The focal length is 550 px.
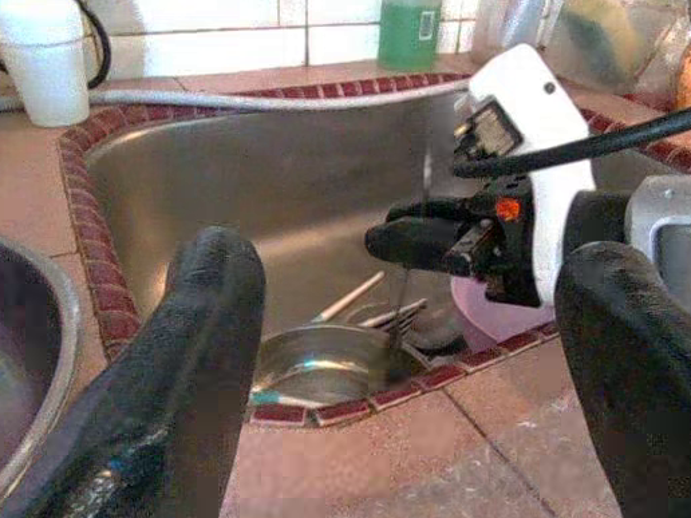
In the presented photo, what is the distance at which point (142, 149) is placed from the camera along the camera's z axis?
0.401m

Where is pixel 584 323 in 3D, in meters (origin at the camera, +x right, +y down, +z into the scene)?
(0.041, 0.011, 0.089)

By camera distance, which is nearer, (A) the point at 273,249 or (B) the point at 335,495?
(B) the point at 335,495

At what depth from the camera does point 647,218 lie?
203mm

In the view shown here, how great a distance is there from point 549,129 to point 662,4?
0.378 metres

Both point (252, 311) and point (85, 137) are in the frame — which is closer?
point (252, 311)

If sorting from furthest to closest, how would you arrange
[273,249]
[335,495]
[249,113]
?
1. [273,249]
2. [249,113]
3. [335,495]

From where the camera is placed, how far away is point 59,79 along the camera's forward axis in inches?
14.09

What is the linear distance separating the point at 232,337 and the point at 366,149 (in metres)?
0.446

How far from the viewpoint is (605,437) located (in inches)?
3.24

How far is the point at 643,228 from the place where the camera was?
0.666 ft

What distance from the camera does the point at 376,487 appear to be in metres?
0.161

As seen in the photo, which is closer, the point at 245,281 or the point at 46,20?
the point at 245,281

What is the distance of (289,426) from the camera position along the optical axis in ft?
0.585

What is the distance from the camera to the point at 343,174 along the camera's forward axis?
0.511 metres

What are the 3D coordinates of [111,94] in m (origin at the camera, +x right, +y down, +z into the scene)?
(-0.174, -0.123, 0.409)

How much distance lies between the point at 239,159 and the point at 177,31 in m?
0.131

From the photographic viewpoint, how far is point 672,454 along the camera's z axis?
0.215 ft

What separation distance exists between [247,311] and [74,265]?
19.0 centimetres

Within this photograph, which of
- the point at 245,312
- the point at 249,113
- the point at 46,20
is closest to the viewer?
the point at 245,312

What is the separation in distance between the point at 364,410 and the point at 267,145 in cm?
32.1

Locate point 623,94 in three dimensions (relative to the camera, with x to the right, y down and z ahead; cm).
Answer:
(28.1, -16.7, 53.0)

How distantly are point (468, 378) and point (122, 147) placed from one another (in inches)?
11.91
